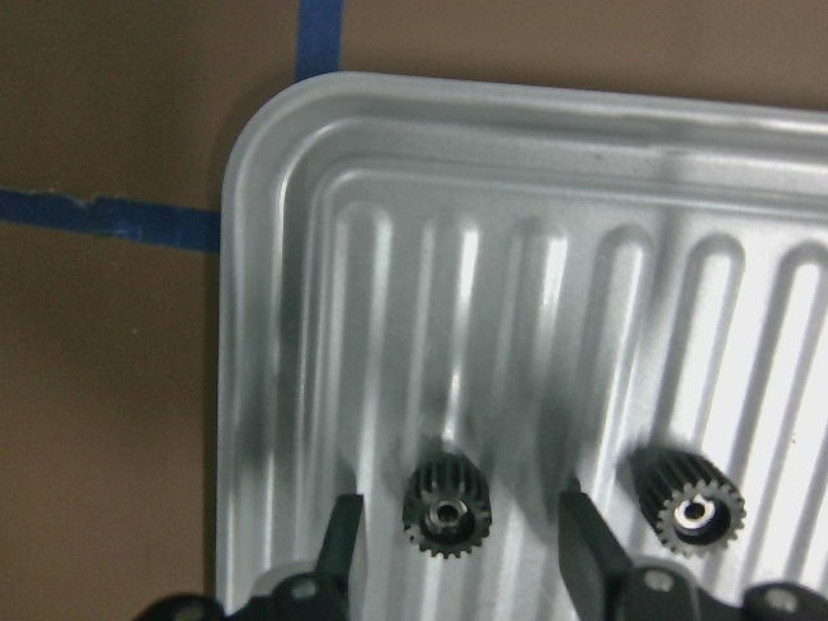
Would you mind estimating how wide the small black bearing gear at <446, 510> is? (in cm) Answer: 2.0 cm
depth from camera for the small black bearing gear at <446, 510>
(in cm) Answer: 14.6 cm
